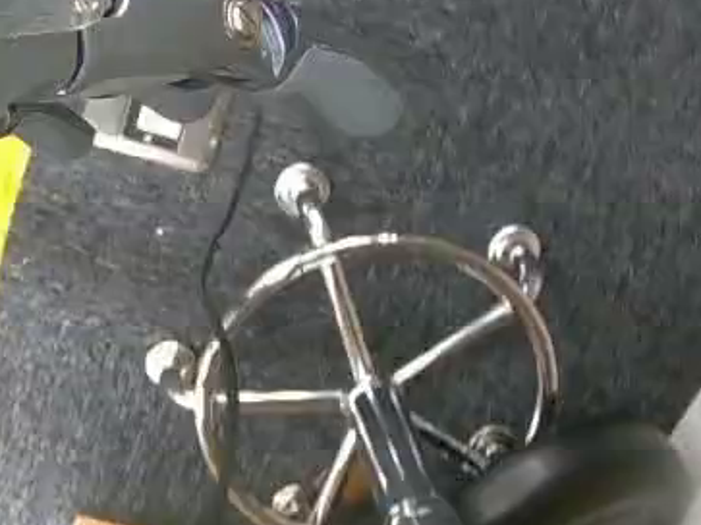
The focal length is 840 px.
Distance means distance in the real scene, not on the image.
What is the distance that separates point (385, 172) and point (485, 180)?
3.65 inches

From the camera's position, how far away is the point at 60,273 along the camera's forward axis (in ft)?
2.448

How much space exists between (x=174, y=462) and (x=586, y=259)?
447 mm

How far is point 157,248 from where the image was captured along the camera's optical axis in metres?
0.757

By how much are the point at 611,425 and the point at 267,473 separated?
1.083ft

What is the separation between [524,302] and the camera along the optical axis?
74.2 cm

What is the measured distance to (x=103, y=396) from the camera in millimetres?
799

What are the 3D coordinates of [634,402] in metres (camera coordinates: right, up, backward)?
(0.281, -0.143, -0.916)

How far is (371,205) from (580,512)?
0.309 m

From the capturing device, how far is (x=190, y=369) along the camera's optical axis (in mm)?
791

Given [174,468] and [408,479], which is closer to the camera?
[408,479]

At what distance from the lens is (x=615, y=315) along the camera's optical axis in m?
0.875

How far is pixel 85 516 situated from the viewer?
2.764 feet

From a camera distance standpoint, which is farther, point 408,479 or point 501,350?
point 501,350

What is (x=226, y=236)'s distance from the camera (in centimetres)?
77.2

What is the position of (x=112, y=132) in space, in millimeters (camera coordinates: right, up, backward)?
(-207, 114, -710)

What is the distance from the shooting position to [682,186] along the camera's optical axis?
0.842 metres

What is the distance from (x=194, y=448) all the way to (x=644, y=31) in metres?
0.566

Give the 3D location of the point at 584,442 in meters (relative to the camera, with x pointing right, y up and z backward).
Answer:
(0.186, -0.148, -0.731)

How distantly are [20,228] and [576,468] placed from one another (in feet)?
1.687
